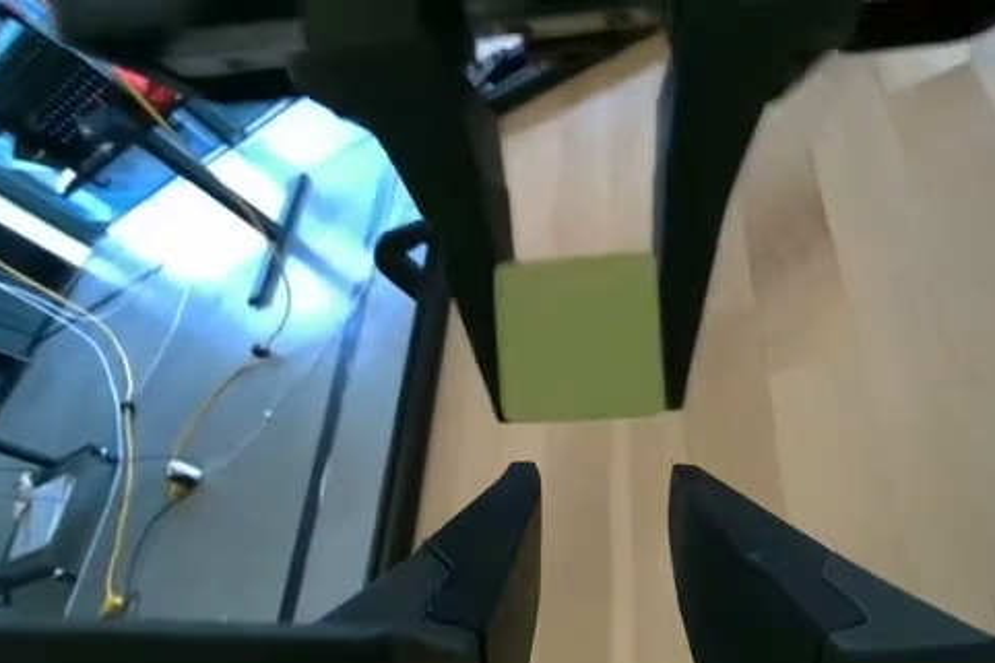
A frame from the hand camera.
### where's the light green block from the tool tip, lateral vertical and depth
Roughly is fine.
0 centimetres to the left / 2 centimetres up / 3 centimetres forward

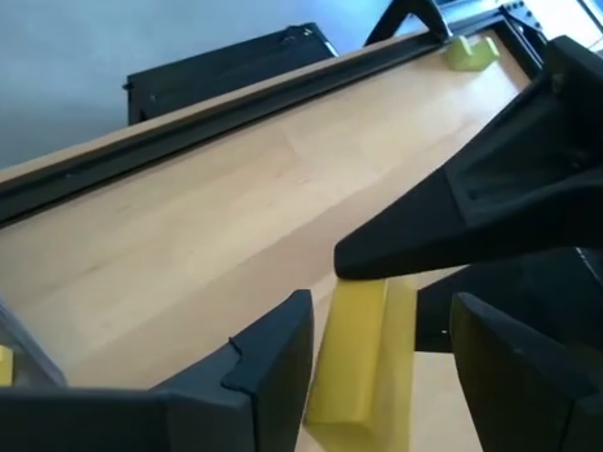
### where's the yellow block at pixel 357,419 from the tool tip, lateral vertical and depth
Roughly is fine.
1 centimetre to the left / 1 centimetre down / 3 centimetres back

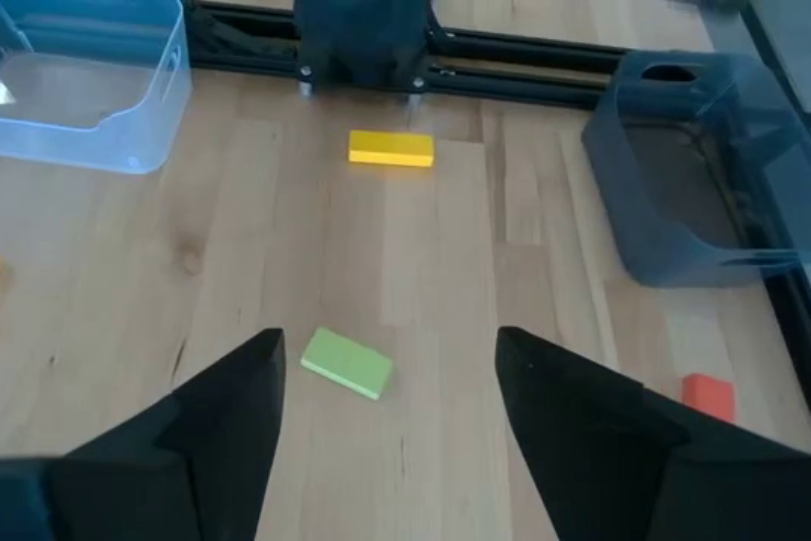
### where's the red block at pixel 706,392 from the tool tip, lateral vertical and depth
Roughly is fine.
25 centimetres to the right / 16 centimetres down / 21 centimetres forward

